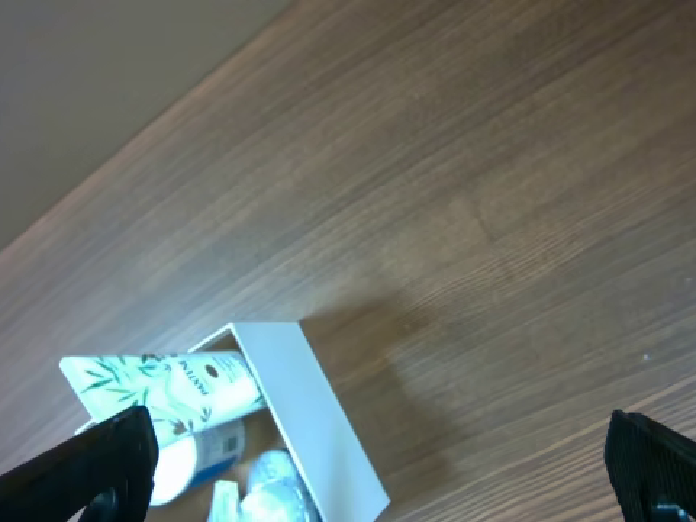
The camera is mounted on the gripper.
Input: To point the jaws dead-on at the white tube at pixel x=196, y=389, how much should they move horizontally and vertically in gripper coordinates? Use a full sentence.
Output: To center the white tube at pixel x=196, y=389 on the tool axis, the gripper moves 131 millimetres to the left and 136 millimetres down.
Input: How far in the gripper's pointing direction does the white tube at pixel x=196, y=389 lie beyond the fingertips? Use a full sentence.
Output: Measured along the approach axis, the fingertips are short of the white tube at pixel x=196, y=389 by 174 millimetres.
